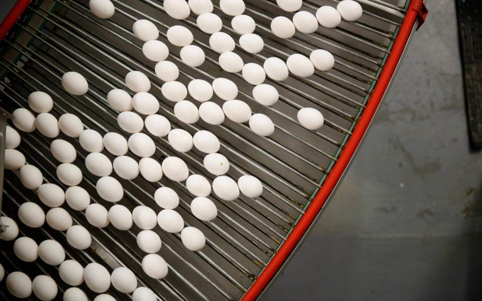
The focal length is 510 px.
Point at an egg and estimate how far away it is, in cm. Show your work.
Location: (300, 65)
Edge pixels: (287, 58), (314, 72)
Size in the image = √((314 − 287)² + (72 − 58)²) = 30 px
True size ≈ 5.6 cm
Depth = focal length × true size / size in the image = 510 × 5.6 / 30 = 95.2 cm
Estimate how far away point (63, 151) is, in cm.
94.4
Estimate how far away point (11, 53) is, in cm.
105.4
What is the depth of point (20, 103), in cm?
103.1
